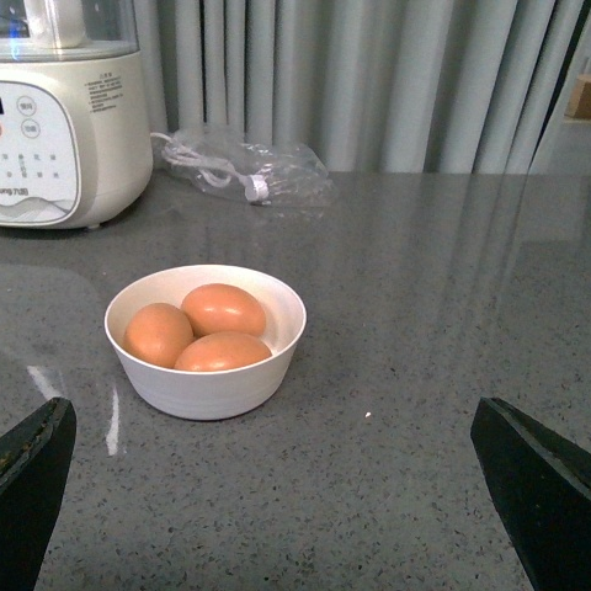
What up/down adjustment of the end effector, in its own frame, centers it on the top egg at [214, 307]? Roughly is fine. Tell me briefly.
The gripper should go 0.09 metres down.
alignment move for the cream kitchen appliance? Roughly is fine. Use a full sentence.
Pointing the fingers straight at the cream kitchen appliance calls for a shift of 0.17 metres to the left and 0.00 metres up.
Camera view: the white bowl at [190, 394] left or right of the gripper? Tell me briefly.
Measured against the claw, the white bowl lies left.
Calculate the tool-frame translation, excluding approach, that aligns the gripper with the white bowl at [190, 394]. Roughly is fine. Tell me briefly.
It's 0.03 metres to the left and 0.10 metres down.
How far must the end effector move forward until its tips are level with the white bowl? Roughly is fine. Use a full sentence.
Along the tool axis, the white bowl sits beyond the tool tip by 0.12 metres.
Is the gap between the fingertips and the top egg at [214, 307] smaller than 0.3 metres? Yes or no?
yes
